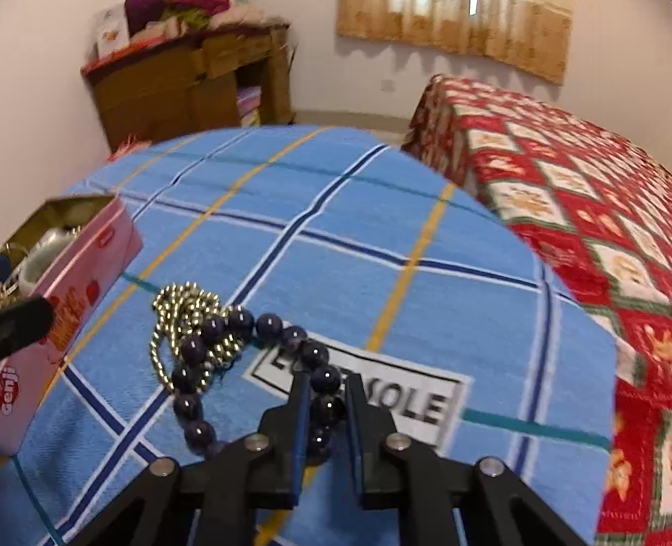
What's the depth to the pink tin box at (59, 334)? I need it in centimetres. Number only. 13.1
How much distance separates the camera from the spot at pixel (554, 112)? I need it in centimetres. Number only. 81.2
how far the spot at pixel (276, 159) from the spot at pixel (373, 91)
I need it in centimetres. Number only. 196.2
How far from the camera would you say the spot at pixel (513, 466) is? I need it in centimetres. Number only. 8.4
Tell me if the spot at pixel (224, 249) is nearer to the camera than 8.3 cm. No
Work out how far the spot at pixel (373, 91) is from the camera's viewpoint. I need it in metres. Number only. 1.834
